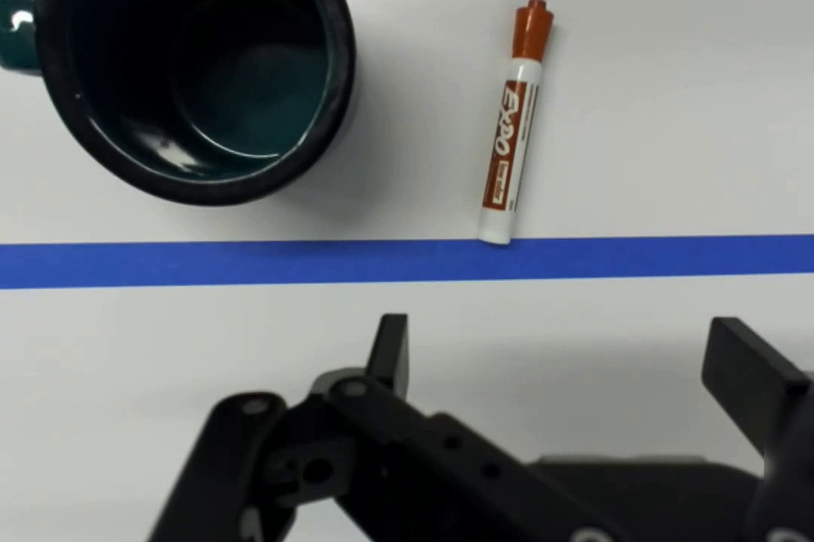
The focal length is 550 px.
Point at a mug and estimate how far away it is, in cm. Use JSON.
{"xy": [204, 81], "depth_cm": 25.3}
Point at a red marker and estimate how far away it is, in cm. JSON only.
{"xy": [509, 134], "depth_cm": 28.3}
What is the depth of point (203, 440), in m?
0.098
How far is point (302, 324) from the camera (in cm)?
30.7
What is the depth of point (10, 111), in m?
0.269
